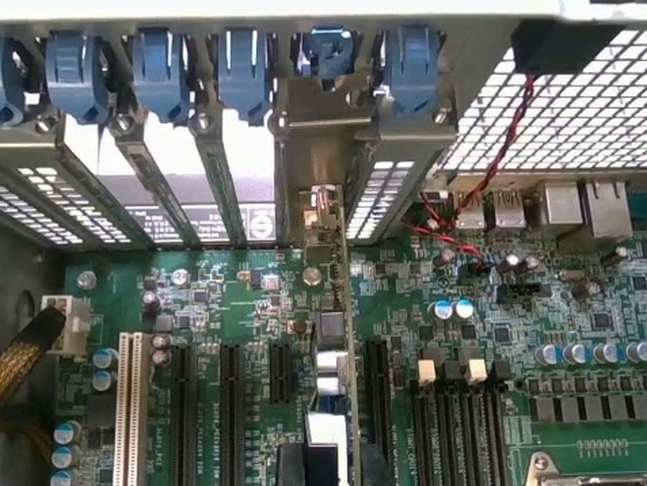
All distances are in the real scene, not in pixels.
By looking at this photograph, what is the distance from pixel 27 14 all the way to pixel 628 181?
0.231 m

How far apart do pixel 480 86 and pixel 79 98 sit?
0.351 feet

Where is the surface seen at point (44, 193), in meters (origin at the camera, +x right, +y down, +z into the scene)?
(-0.088, -0.016, 0.162)

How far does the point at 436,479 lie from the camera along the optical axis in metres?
0.220

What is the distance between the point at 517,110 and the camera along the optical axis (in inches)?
5.66

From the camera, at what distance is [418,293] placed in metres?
0.242

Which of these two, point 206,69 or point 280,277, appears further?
point 280,277

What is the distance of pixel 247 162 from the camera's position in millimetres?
154

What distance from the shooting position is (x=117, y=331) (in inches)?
8.91

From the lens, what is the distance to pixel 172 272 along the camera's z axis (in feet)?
0.776

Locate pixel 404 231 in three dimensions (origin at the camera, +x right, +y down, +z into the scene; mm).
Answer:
(37, -5, 249)

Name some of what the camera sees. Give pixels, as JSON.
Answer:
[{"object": "gpu", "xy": [331, 372]}]

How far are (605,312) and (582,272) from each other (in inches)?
0.80

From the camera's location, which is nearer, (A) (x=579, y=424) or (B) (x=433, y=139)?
(B) (x=433, y=139)

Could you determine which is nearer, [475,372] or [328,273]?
[475,372]

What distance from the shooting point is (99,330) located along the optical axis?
22.6 centimetres

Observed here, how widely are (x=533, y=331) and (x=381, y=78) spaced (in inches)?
6.05

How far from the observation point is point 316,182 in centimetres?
17.0
